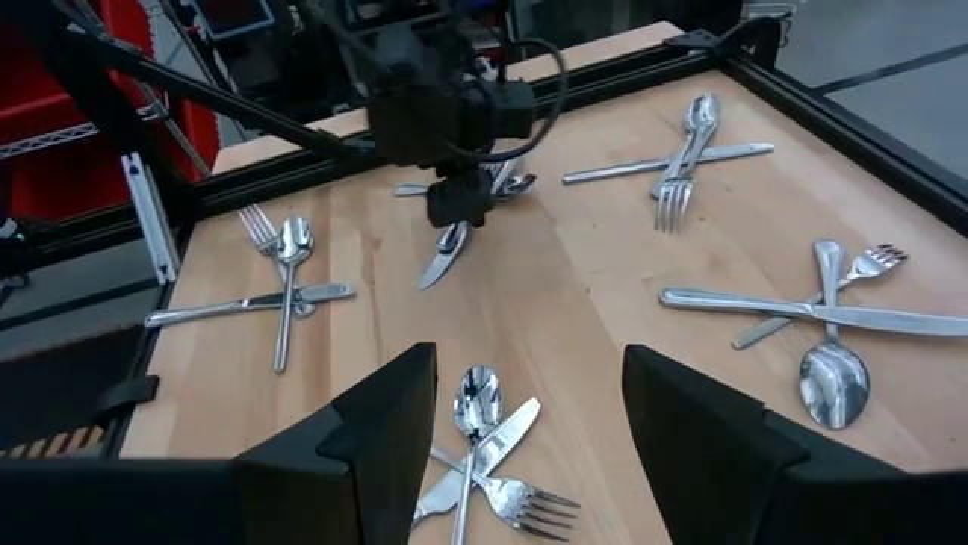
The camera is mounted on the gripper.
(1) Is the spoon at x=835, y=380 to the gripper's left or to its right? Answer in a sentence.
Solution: The answer is right.
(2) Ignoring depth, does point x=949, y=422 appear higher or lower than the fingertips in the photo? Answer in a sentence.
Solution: Point x=949, y=422 is lower in the photo.
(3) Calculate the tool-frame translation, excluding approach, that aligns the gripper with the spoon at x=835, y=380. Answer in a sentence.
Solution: It's 22.0 centimeters right and 12.2 centimeters down.
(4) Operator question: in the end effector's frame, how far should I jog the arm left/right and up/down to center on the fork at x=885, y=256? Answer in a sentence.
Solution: Shift 30.7 centimeters right and 6.6 centimeters down.
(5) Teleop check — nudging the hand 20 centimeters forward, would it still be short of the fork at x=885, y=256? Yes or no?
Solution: yes
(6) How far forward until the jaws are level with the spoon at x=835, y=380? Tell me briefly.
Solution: 17.9 centimeters.
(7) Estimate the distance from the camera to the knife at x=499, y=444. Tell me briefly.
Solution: About 34.1 centimeters from the camera.
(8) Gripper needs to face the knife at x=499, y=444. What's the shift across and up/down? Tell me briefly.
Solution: 0.1 centimeters left and 17.4 centimeters down.
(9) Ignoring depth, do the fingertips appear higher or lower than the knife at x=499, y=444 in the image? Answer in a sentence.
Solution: In the image, the fingertips appear higher than the knife at x=499, y=444.
